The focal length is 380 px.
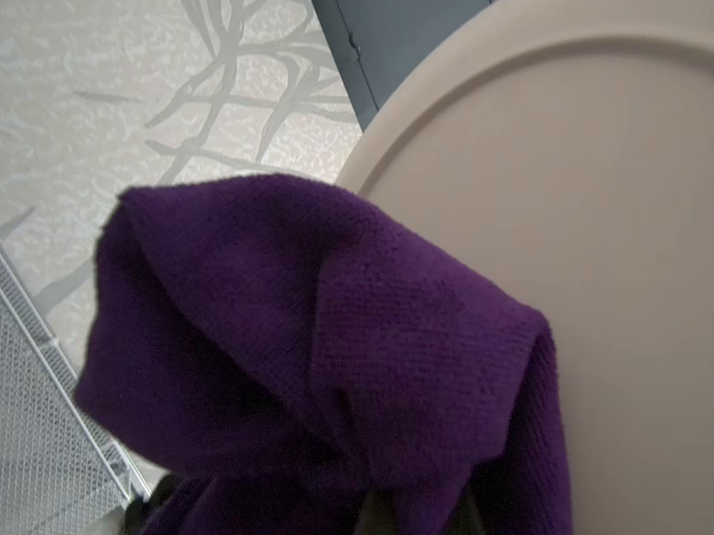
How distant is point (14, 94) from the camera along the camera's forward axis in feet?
1.756

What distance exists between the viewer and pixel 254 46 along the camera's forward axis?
2.223ft

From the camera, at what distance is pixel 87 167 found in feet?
1.863

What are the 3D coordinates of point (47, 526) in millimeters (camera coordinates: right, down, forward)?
(-351, 280, 515)

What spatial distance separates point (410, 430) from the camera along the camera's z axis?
0.066 metres

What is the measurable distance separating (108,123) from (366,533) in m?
0.653

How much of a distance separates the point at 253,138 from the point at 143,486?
1.637 feet

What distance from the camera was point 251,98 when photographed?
67.2 centimetres

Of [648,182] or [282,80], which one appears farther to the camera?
[282,80]

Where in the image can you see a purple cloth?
(323, 341)

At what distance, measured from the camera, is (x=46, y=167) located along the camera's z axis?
548 millimetres

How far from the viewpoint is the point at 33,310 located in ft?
1.682

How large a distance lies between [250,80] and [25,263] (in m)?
0.392

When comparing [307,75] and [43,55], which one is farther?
[307,75]

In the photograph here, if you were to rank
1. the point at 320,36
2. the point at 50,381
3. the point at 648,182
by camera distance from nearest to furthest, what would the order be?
the point at 648,182
the point at 50,381
the point at 320,36

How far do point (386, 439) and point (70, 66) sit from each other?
2.227 ft

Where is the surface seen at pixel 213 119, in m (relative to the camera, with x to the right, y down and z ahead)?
(-0.221, -0.222, 0.644)

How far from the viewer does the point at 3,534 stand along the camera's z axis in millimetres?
502
